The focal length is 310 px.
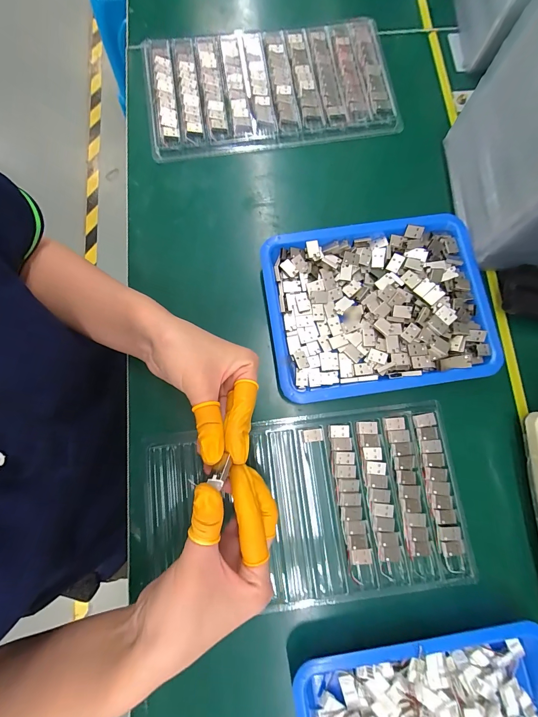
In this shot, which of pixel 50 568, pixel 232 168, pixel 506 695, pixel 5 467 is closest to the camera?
pixel 5 467

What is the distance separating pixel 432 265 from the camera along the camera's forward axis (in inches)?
12.32

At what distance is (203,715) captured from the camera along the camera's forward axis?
0.260 m

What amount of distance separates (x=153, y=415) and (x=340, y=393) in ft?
0.606

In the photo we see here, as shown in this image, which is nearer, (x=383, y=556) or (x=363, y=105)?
(x=383, y=556)

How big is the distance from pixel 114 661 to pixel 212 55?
592 mm

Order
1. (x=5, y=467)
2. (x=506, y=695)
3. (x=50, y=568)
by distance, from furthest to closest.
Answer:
(x=506, y=695), (x=50, y=568), (x=5, y=467)

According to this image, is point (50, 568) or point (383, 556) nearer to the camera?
point (50, 568)

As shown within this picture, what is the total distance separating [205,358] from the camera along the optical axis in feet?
0.750

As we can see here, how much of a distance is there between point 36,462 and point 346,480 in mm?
246

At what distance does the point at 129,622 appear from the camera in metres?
0.198

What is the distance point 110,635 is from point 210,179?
0.423 metres

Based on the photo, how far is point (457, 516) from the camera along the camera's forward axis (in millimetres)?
288

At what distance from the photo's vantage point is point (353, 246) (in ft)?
1.076

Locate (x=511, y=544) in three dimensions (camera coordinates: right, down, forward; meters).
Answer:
(0.229, 0.175, 0.291)

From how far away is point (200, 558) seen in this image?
0.194 m

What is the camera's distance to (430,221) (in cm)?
32.3

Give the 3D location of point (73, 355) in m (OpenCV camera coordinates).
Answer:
(-0.162, -0.002, 0.256)

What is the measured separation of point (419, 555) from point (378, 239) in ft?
1.012

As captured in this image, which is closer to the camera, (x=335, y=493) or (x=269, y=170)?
(x=335, y=493)

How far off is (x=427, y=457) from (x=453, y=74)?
0.480m

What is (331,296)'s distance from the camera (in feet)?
1.056

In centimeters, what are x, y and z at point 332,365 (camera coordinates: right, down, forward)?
(6.4, 0.7, 31.0)
